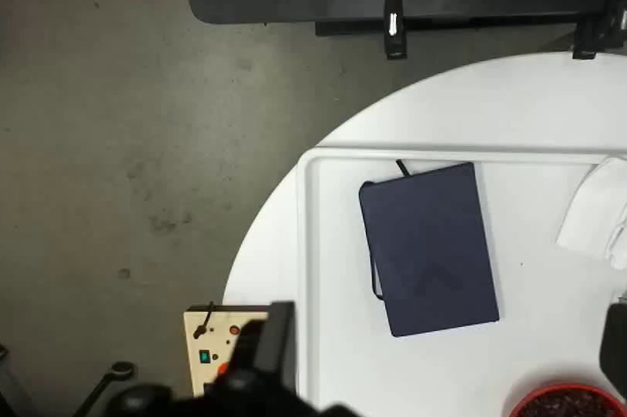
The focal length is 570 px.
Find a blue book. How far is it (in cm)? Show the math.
Position in the image: (420, 208)
Edge pixels: (415, 174), (442, 329)
Size in the image = √((442 − 415)² + (329 − 174)²) = 157 px
Physical size ≈ 21.2 cm
Distance = focal length × physical size ÷ size in the image = 570 × 21.2 ÷ 157 = 77.0 cm
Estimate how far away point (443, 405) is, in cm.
82.6
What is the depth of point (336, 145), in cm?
73.7
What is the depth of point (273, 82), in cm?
145.4
